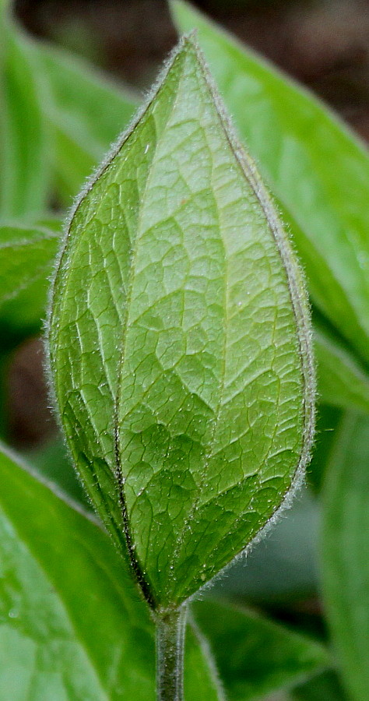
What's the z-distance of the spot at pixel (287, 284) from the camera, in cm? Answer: 10.8
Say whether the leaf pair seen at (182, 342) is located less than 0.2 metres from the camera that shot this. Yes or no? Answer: yes
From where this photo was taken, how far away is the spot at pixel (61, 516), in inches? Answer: 5.4
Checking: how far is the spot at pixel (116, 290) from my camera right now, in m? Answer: 0.108
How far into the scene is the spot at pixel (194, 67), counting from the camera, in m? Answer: 0.107
